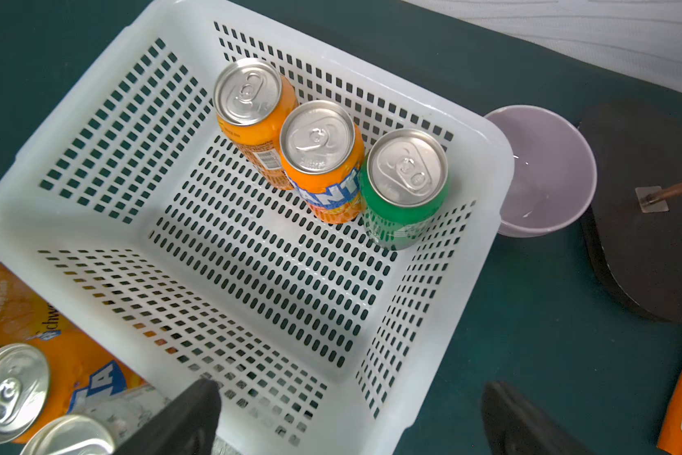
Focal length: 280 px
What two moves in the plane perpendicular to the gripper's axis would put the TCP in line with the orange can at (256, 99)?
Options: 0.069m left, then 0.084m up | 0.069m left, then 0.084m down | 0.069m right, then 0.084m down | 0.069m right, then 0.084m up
0.069m left, then 0.084m up
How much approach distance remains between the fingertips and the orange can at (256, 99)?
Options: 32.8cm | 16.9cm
16.9cm
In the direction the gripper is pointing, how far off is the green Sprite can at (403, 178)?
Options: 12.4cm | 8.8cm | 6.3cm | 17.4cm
12.4cm
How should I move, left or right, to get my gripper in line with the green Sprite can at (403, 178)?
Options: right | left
right
